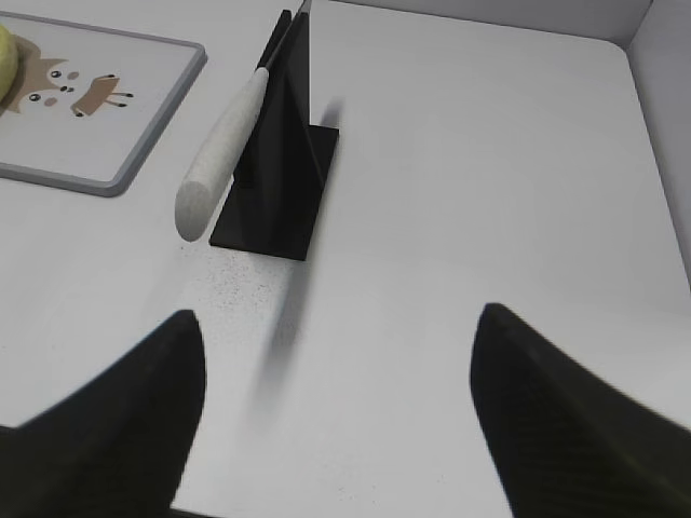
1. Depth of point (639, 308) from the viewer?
The depth is 409 mm.
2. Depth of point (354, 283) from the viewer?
The depth is 408 mm.
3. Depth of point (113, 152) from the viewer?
The depth is 470 mm.
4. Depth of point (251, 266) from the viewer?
The depth is 412 mm.
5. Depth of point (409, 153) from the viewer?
The depth is 499 mm.
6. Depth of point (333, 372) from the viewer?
The depth is 363 mm.
